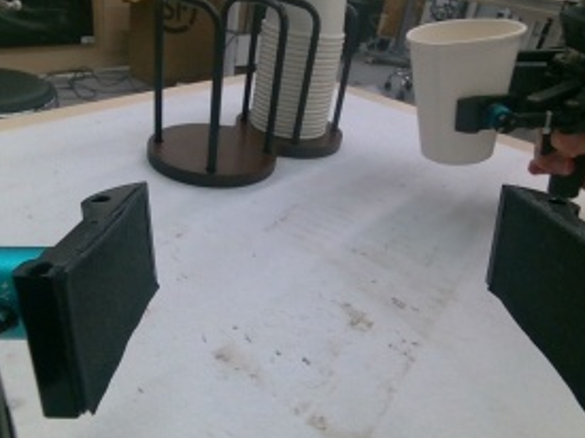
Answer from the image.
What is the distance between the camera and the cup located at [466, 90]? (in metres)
The cup located at [466, 90] is at a depth of 0.307 metres.

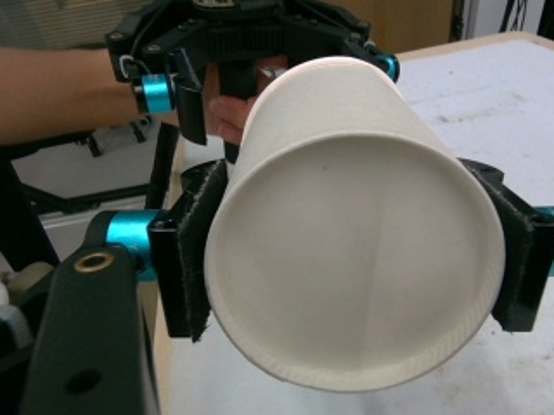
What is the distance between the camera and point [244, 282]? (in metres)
Point [244, 282] is at a depth of 0.079 metres.

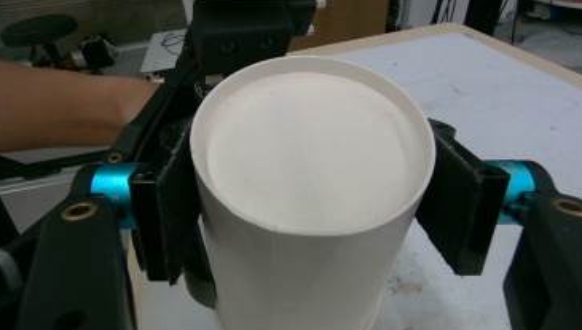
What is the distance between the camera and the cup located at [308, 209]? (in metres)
The cup located at [308, 209] is at a depth of 0.076 metres.

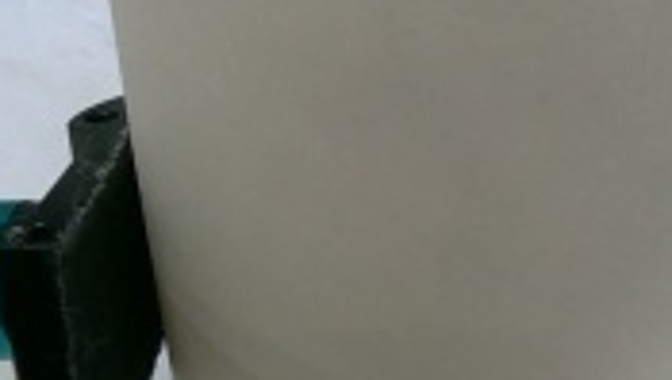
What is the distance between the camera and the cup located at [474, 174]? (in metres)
The cup located at [474, 174] is at a depth of 0.058 metres.

